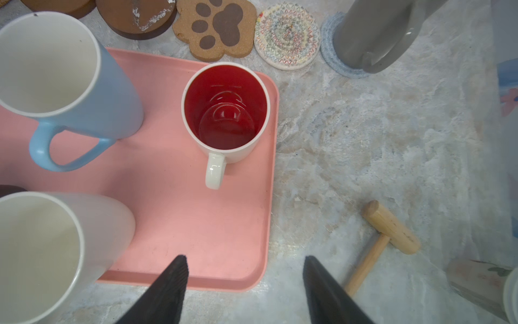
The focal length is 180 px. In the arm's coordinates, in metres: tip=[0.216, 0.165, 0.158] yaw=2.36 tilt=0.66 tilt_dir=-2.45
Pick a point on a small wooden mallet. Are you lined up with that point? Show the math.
Small wooden mallet: pixel (386, 233)
Where the gripper would land if lowered vertically: (239, 226)
Offset right in the image ≈ 0.196 m
Offset up in the image ≈ -0.007 m
Image right, in the arm's axes = (cos(yaw), sin(yaw)) = (cos(2.36), sin(2.36)) = (-0.710, 0.704)
Image up, in the arm's axes = (-sin(yaw), cos(yaw)) = (-0.704, -0.710)
Move = offset right × image right + offset up × image up = 0.196 × (-0.710, 0.704) + (-0.007) × (-0.704, -0.710) = (-0.134, 0.143) m
New position = tip + move = (0.216, 0.165) + (-0.134, 0.143) = (0.082, 0.308) m
Length of the move = √((-0.134)² + 0.143²) = 0.196 m
Lined up (within 0.02 m)? 0.196 ≥ 0.02, so no
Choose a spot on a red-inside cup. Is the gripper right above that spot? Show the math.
Red-inside cup: pixel (225, 112)
Where the gripper would land if lowered vertically: (239, 226)
Offset right in the image ≈ -0.021 m
Offset up in the image ≈ 0.137 m
Image right, in the arm's axes = (cos(yaw), sin(yaw)) = (cos(2.36), sin(2.36)) = (-0.710, 0.704)
Image up, in the arm's axes = (-sin(yaw), cos(yaw)) = (-0.704, -0.710)
Move = offset right × image right + offset up × image up = -0.021 × (-0.710, 0.704) + 0.137 × (-0.704, -0.710) = (-0.082, -0.112) m
New position = tip + move = (0.216, 0.165) + (-0.082, -0.112) = (0.134, 0.053) m
Length of the move = √((-0.082)² + (-0.112)²) = 0.139 m
Lined up (within 0.02 m)? 0.139 ≥ 0.02, so no
